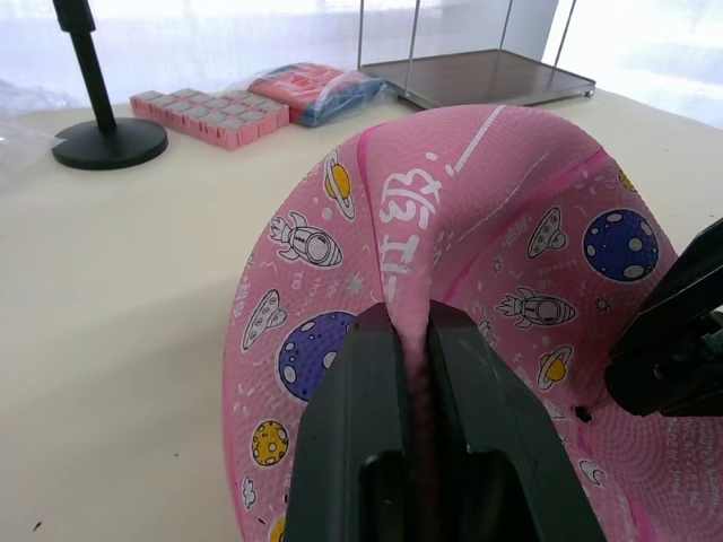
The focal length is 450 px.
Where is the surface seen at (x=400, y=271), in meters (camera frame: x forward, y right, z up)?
(0.083, 0.007, 0.000)

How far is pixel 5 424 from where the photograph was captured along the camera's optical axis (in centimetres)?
20.7

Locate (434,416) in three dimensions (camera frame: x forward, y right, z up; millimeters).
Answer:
(71, 12, -23)

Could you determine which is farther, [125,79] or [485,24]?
[485,24]

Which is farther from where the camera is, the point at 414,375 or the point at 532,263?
the point at 532,263

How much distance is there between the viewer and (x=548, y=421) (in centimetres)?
6.4

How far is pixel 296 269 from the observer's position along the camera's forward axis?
12.2cm

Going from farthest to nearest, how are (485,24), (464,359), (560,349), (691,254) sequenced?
1. (485,24)
2. (560,349)
3. (691,254)
4. (464,359)

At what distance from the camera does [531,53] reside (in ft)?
2.808

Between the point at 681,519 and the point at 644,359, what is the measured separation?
0.055 meters

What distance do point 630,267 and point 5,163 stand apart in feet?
1.409

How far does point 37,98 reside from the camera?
0.469 meters

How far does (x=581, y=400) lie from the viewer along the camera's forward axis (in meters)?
0.154

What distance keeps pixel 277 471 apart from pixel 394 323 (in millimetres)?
46

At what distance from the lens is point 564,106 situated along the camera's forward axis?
2.136 ft

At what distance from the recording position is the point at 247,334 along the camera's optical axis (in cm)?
12.1

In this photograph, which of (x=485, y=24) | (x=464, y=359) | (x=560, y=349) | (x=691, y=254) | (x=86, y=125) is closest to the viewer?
(x=464, y=359)

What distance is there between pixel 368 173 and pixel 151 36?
518 mm

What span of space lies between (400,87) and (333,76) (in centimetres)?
9.0

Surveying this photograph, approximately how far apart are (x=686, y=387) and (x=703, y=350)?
12 mm

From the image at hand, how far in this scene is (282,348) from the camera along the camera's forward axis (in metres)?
0.114

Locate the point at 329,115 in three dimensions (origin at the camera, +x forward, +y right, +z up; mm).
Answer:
(498, -37, 176)
